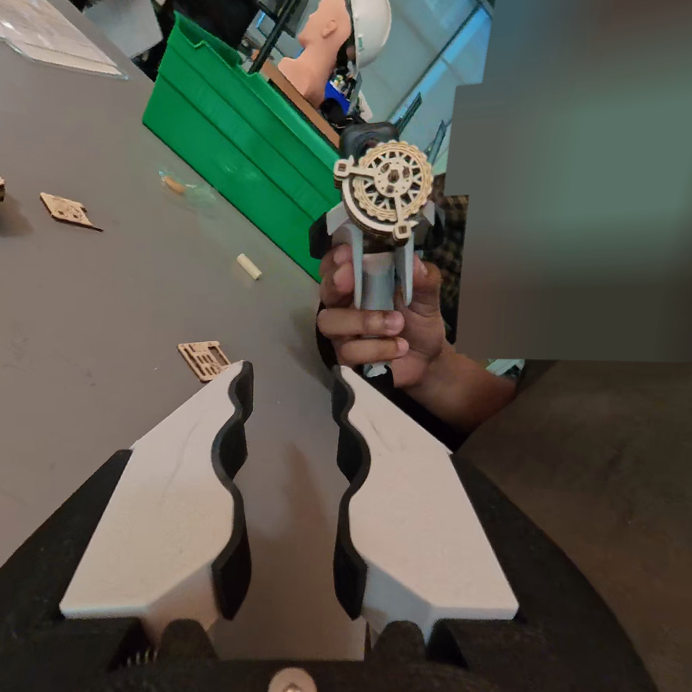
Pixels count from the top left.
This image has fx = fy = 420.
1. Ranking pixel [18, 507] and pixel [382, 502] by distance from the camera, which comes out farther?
pixel [18, 507]
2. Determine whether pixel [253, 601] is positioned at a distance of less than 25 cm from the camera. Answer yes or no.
yes
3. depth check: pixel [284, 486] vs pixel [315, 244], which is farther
pixel [315, 244]
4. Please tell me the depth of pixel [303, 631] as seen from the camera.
about 16.9 cm
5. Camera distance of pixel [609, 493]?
about 22.3 cm
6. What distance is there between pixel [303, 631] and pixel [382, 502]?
about 13.3 cm
